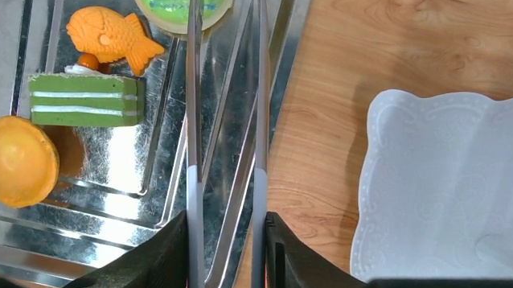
Measured from the fingertips, the orange fish-shaped pastry is sixteen centimetres away.
Counting only the direction the gripper points, the green layered cake is ahead of the jaw tips by ten centimetres.
The lateral move that lines the hand up with the green layered cake is eleven centimetres to the left.
